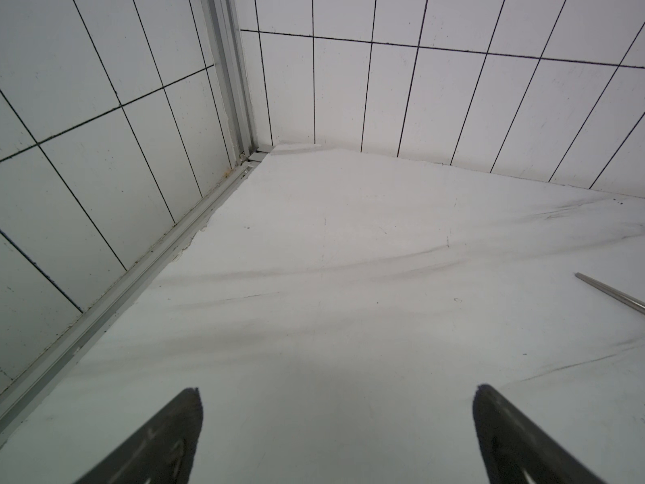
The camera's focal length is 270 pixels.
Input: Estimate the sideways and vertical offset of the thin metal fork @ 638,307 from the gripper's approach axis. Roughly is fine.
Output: 0.25 meters right, 0.06 meters down
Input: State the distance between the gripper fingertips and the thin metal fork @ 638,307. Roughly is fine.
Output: 0.28 meters
